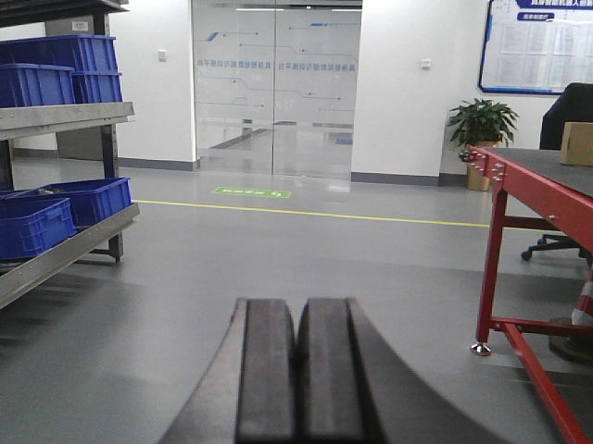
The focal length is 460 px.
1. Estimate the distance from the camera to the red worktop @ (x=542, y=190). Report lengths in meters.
1.3
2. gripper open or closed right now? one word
Closed
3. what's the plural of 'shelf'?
The plural of 'shelf' is 'shelves'.
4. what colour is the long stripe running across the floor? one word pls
Yellow
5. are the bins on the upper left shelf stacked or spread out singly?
They're stacked on top of each other.
